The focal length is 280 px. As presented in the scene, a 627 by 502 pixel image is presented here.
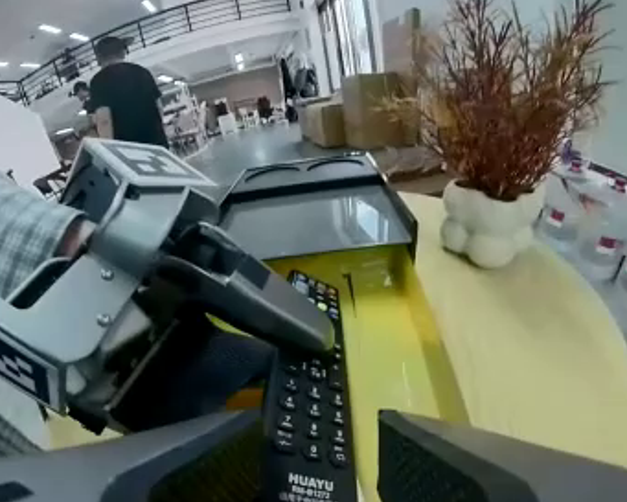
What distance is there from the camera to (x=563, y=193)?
1241 mm

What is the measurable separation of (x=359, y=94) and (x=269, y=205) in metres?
2.521

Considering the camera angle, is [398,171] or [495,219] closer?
[495,219]

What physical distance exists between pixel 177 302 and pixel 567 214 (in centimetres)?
185.4

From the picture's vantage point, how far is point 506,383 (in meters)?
0.167

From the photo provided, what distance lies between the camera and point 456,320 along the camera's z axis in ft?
0.745

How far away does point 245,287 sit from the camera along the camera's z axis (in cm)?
14.3

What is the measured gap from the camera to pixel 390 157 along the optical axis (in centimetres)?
248.1

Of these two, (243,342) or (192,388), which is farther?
(243,342)

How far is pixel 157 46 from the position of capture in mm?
5292

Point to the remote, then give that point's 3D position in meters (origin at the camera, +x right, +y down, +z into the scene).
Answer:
(317,416), at (0.002, 0.083, 0.126)

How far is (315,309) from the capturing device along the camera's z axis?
0.564ft

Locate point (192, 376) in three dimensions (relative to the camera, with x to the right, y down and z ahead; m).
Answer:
(-0.067, 0.067, 0.136)

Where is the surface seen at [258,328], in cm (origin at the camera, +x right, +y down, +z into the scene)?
(-3.1, 4.2, 14.8)

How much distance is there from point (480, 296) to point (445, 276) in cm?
4.4

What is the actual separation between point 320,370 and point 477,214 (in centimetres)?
21.7

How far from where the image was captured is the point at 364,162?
386 mm

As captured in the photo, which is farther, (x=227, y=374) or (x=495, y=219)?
(x=495, y=219)
